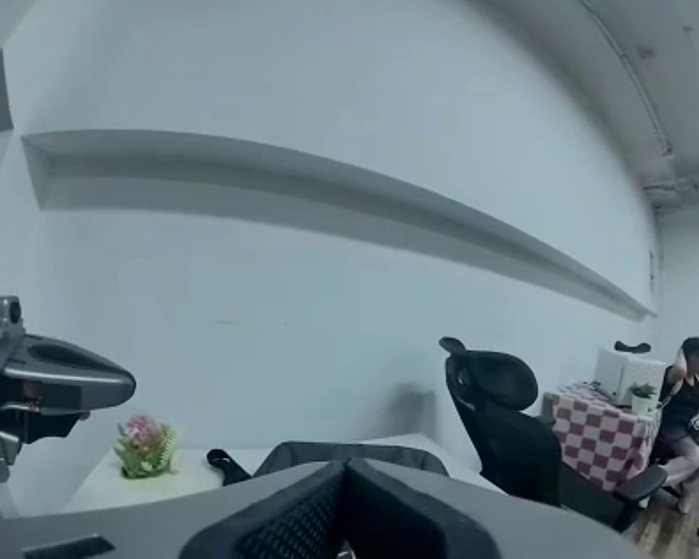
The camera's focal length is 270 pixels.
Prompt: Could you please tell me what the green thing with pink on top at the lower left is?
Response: It is a small plant with pink flowers, possibly artificial.

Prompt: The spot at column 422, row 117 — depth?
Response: approx. 32.3 inches

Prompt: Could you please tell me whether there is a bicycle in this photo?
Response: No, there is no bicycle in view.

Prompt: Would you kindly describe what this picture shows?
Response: The picture shows a white-walled room with a long recess in the wall, a black office chair, a pink-flowered plant on a white table, a checkered tablecloth and a seated person at the right, with dark gripper parts in the foreground.

